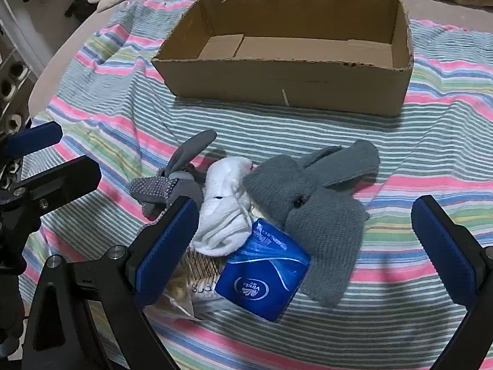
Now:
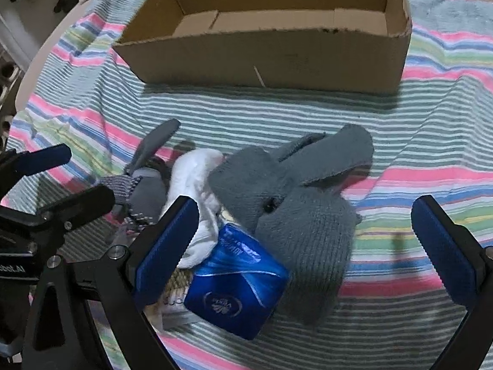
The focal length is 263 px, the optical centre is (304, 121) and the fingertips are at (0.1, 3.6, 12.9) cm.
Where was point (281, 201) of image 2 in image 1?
[308, 198]
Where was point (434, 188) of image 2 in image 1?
[428, 193]
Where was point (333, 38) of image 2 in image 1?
[351, 71]
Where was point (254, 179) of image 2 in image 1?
[285, 180]
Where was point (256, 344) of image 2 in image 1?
[275, 326]
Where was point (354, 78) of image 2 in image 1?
[365, 102]
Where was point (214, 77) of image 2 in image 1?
[243, 95]
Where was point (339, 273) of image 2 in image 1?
[353, 259]
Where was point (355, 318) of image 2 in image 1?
[364, 300]
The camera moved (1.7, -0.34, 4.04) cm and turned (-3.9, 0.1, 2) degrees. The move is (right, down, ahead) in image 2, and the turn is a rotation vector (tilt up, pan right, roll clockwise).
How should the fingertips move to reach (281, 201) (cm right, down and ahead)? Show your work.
Match in image 1: (308, 198)
Lens distortion: small
With the camera's turn undone = (308, 198) rotated by (3.9, -0.1, -2) degrees = (310, 179)
Disparity in x = 310 − 281 = 29 px
Pixels from centre = 310 − 304 = 6 px
Depth = (focal length × move right − pixels from centre × move ahead) / disparity = (263 × 1.7 − 6 × 4.04) / 29 = (447.1 − 24.24) / 29 = 422.86 / 29 = 14.6 cm
Right of the camera ≈ -1.3 cm
Down from the camera ≈ 4.6 cm
Offset = (right, down, depth) − fingertips = (-1.3, 4.6, 14.6) − (0.1, 3.6, 12.9) = (-1.4, 1.0, 1.7) cm
Between the fingers? maybe
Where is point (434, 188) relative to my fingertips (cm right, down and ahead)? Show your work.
Match in image 1: (428, 193)
Lens distortion: large, but it mostly cancels out here
With the camera's turn undone = (428, 193) rotated by (3.9, -0.1, -2) degrees = (428, 170)
Disparity in y = 170 − 188 = -18 px
Pixels from centre = 170 − 121 = 49 px
Depth = (focal length × move down − pixels from centre × move ahead) / disparity = (263 × (-0.34) − 49 × 4.04) / (-18) = (-89.42 − 197.96) / (-18) = -287.38 / (-18) = 16.0 cm
Right of the camera ≈ 8.9 cm
Down from the camera ≈ 4.5 cm
Offset = (right, down, depth) − fingertips = (8.9, 4.5, 16.0) − (0.1, 3.6, 12.9) = (8.8, 0.9, 3.1) cm
Between the fingers? no
